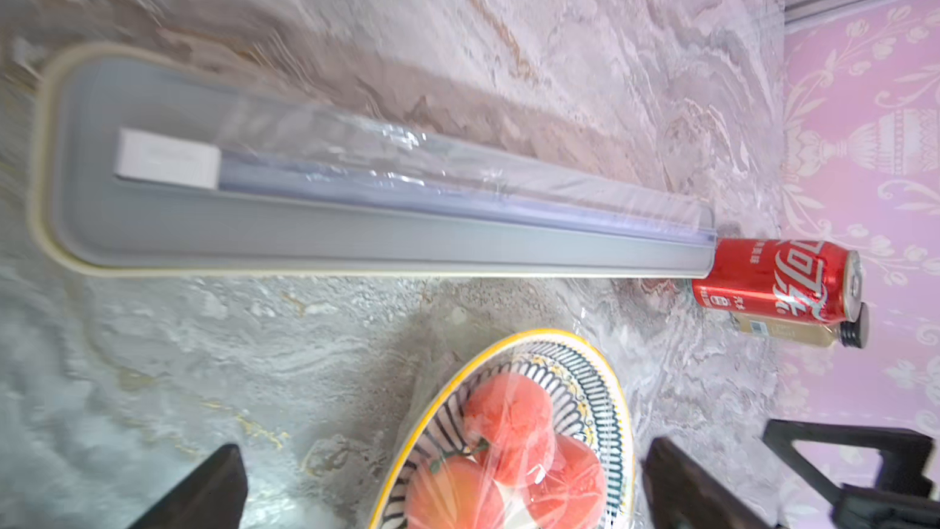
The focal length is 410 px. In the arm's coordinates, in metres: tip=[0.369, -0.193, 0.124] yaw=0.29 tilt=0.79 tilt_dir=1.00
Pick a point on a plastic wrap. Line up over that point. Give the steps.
Plastic wrap: pixel (501, 511)
Going straight down, the gripper lands at: (299, 352)
Offset right in the picture ≈ 0.077 m
Offset up in the picture ≈ -0.071 m
Picture right, in the arm's axes = (cos(yaw), sin(yaw)) = (cos(0.29), sin(0.29)) = (0.958, 0.286)
Picture up, in the arm's axes = (-sin(yaw), cos(yaw)) = (-0.286, 0.958)
Move = offset right × picture right + offset up × picture up = 0.077 × (0.958, 0.286) + (-0.071) × (-0.286, 0.958) = (0.094, -0.046) m
Goal = tip + move = (0.369, -0.193) + (0.094, -0.046) = (0.463, -0.239) m
Distance to move = √(0.094² + (-0.046)²) = 0.105 m
Already lined up (within 0.02 m)? 0.105 ≥ 0.02, so no
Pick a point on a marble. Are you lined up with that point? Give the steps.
Marble: pixel (590, 49)
Going straight down, the gripper lands at: (299, 352)
Offset right in the picture ≈ 0.217 m
Offset up in the picture ≈ 0.181 m
Picture right, in the arm's axes = (cos(yaw), sin(yaw)) = (cos(0.29), sin(0.29)) = (0.958, 0.286)
Picture up, in the arm's axes = (-sin(yaw), cos(yaw)) = (-0.286, 0.958)
Move = offset right × picture right + offset up × picture up = 0.217 × (0.958, 0.286) + 0.181 × (-0.286, 0.958) = (0.156, 0.235) m
Goal = tip + move = (0.369, -0.193) + (0.156, 0.235) = (0.525, 0.042) m
Distance to move = √(0.156² + 0.235²) = 0.282 m
Lined up (within 0.02 m)? 0.282 ≥ 0.02, so no
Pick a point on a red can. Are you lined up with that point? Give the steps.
Red can: pixel (784, 279)
Going straight down, the gripper lands at: (299, 352)
Offset right in the picture ≈ 0.366 m
Offset up in the picture ≈ 0.013 m
Picture right, in the arm's axes = (cos(yaw), sin(yaw)) = (cos(0.29), sin(0.29)) = (0.958, 0.286)
Picture up, in the arm's axes = (-sin(yaw), cos(yaw)) = (-0.286, 0.958)
Move = offset right × picture right + offset up × picture up = 0.366 × (0.958, 0.286) + 0.013 × (-0.286, 0.958) = (0.347, 0.117) m
Goal = tip + move = (0.369, -0.193) + (0.347, 0.117) = (0.716, -0.076) m
Distance to move = √(0.347² + 0.117²) = 0.366 m
Lined up (within 0.02 m)? 0.366 ≥ 0.02, so no
